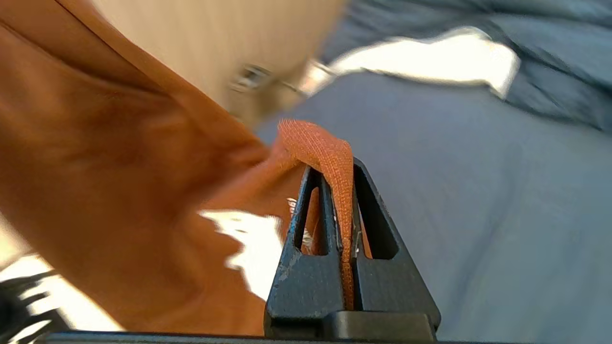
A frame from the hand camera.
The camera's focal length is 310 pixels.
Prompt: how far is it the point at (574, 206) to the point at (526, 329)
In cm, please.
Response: ~29.3 centimetres

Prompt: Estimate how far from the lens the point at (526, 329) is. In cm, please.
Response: It's about 50.3 centimetres away.

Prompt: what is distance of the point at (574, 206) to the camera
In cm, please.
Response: It's 62.2 centimetres away.

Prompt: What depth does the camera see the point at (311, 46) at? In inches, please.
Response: 70.5 inches from the camera.

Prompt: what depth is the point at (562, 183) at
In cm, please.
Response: 66.0 centimetres from the camera.

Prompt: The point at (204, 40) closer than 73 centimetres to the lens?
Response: no

